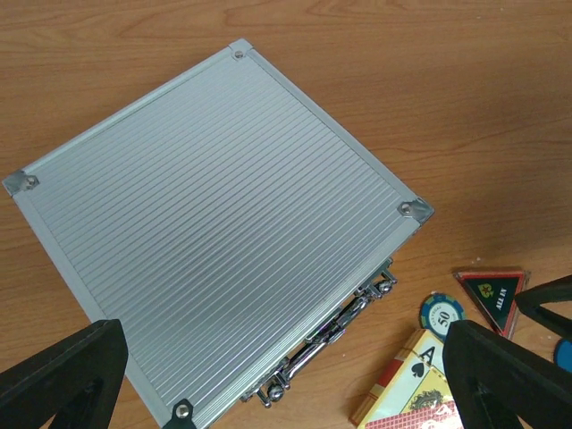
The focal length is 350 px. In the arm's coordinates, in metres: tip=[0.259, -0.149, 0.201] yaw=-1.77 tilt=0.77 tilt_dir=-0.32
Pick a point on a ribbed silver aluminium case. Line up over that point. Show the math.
Ribbed silver aluminium case: at (217, 214)
Where the gripper would land: (264, 338)
Offset right in the image ≈ -0.030 m
Offset up in the image ≈ 0.073 m
Image right, in the arm's axes = (cos(yaw), sin(yaw)) = (cos(-1.77), sin(-1.77)) = (-0.198, -0.980)
Image up, in the arm's axes = (-sin(yaw), cos(yaw)) = (0.980, -0.198)
Move = offset right · image right + offset up · image up = -0.030 · (-0.198, -0.980) + 0.073 · (0.980, -0.198) = (0.077, 0.015) m
Goal = tip + move = (0.259, -0.149) + (0.077, 0.015) = (0.336, -0.134) m
Distance to move = √(0.077² + 0.015²) = 0.078 m
Lined up before moving (within 0.02 m)? 0.078 ≥ 0.02, so no
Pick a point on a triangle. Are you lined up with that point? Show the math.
Triangle: at (492, 290)
Where the gripper would land: (264, 338)
Offset right in the image ≈ 0.202 m
Offset up in the image ≈ 0.038 m
Image right, in the arm's axes = (cos(yaw), sin(yaw)) = (cos(-1.77), sin(-1.77)) = (-0.198, -0.980)
Image up, in the arm's axes = (-sin(yaw), cos(yaw)) = (0.980, -0.198)
Move = offset right · image right + offset up · image up = 0.202 · (-0.198, -0.980) + 0.038 · (0.980, -0.198) = (-0.003, -0.205) m
Goal = tip + move = (0.259, -0.149) + (-0.003, -0.205) = (0.256, -0.354) m
Distance to move = √((-0.003)² + (-0.205)²) = 0.205 m
Lined up (within 0.02 m)? 0.205 ≥ 0.02, so no
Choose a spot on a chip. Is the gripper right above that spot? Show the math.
Chip: at (441, 308)
Where the gripper would land: (264, 338)
Offset right in the image ≈ 0.154 m
Offset up in the image ≈ 0.022 m
Image right, in the arm's axes = (cos(yaw), sin(yaw)) = (cos(-1.77), sin(-1.77)) = (-0.198, -0.980)
Image up, in the arm's axes = (-sin(yaw), cos(yaw)) = (0.980, -0.198)
Move = offset right · image right + offset up · image up = 0.154 · (-0.198, -0.980) + 0.022 · (0.980, -0.198) = (-0.009, -0.155) m
Goal = tip + move = (0.259, -0.149) + (-0.009, -0.155) = (0.250, -0.304) m
Distance to move = √((-0.009)² + (-0.155)²) = 0.155 m
Lined up (within 0.02 m)? 0.155 ≥ 0.02, so no
